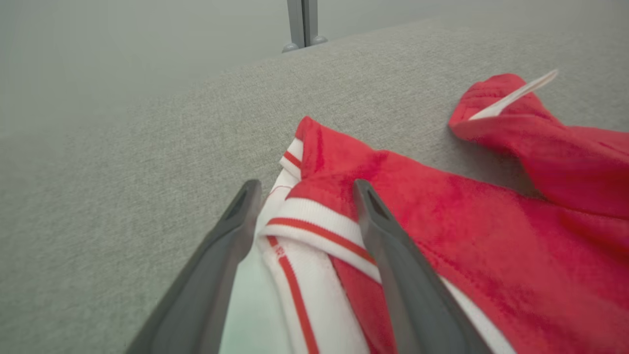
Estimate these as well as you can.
**Question:** Need depth of the garment at (467, 221) from the camera. Tell me briefly.
**Answer:** 0.097 m from the camera.

**Question:** Need depth of point (457, 119) from the camera. Tell me briefly.
**Answer:** 0.141 m from the camera.

**Question:** Need depth of point (137, 284) from the camera. Tell me briefly.
**Answer:** 0.100 m from the camera.

**Question:** Need depth of point (406, 44) from the camera. Tell me briefly.
**Answer:** 0.228 m from the camera.

**Question:** Need depth of point (224, 91) from the camera. Tell me briefly.
**Answer:** 0.198 m from the camera.

**Question:** Need depth of point (562, 116) from the camera. Tell me briefly.
**Answer:** 0.147 m from the camera.

**Question:** Estimate depth: point (214, 166). Tell me briefly.
**Answer:** About 0.139 m from the camera.

